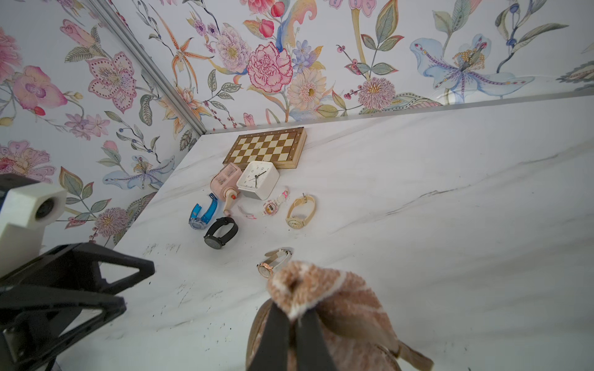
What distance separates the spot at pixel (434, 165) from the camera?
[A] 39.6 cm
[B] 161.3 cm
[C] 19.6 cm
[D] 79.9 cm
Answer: [A] 39.6 cm
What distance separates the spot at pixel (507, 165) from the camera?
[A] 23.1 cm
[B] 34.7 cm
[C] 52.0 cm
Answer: [B] 34.7 cm
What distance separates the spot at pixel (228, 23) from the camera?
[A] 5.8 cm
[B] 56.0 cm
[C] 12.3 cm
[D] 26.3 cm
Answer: [B] 56.0 cm
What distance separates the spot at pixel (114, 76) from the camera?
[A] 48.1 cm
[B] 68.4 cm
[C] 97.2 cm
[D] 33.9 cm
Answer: [B] 68.4 cm
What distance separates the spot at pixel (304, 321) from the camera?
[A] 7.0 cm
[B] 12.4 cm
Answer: [A] 7.0 cm
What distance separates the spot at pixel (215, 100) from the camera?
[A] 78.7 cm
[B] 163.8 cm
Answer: [A] 78.7 cm
